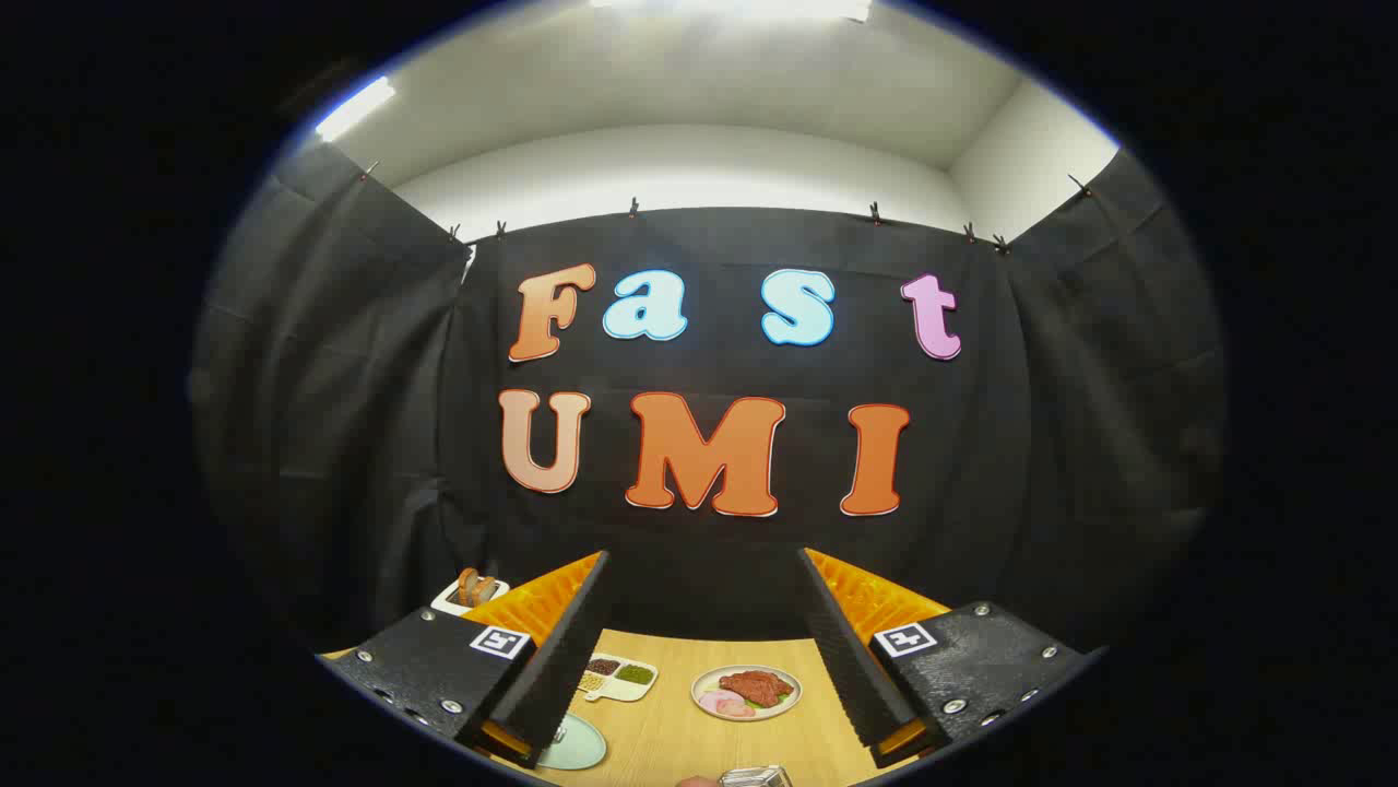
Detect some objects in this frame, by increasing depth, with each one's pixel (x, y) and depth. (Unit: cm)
1. orange letter: [878, 426]; 80.5 cm
2. purple letter: [928, 301]; 82.5 cm
3. orange letter: [739, 448]; 82.8 cm
4. blue letter: [802, 315]; 85.5 cm
5. blue letter: [656, 315]; 89.9 cm
6. orange letter: [518, 406]; 91.2 cm
7. orange letter: [548, 297]; 94.9 cm

